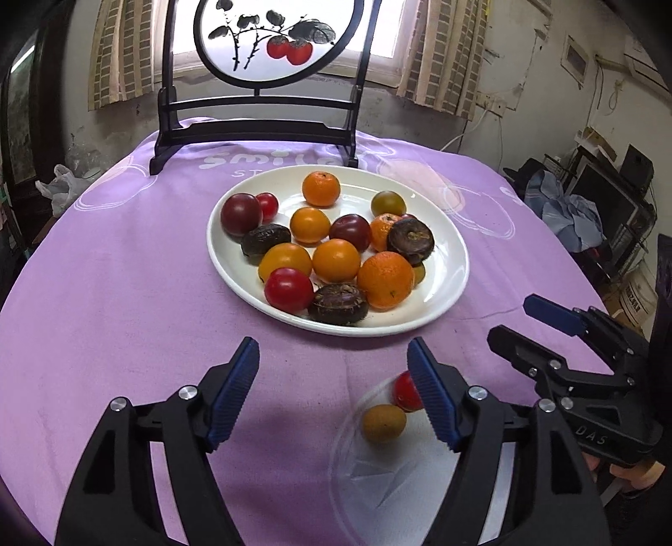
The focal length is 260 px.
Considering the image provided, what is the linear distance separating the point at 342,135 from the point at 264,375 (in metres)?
0.410

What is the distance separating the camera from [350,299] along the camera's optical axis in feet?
0.555

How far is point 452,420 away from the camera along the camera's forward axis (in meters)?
0.065

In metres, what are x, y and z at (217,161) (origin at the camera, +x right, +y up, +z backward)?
(-0.188, 0.187, -0.362)

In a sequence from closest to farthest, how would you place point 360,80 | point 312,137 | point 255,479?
point 255,479 < point 360,80 < point 312,137

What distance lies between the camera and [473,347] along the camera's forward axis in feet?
0.660

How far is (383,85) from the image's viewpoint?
824 millimetres

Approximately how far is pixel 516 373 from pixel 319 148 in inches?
18.35

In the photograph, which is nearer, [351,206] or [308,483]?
[308,483]

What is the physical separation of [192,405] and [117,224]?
11.41 inches

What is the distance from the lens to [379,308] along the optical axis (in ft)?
0.669

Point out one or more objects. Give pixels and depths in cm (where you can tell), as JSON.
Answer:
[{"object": "yellowish-brown fruit", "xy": [383, 423], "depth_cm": 13.2}, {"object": "tabletop", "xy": [105, 294]}, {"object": "white plate", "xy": [450, 235], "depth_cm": 26.2}, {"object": "red tomato", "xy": [403, 391], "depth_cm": 14.9}]

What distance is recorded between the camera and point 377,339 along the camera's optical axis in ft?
0.635

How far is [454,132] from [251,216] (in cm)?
114.7

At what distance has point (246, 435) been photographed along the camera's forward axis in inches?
5.13

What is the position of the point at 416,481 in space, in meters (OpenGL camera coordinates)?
(0.054, -0.132, -0.121)

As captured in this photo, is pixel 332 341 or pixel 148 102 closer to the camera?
pixel 332 341

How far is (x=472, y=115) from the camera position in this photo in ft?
2.563
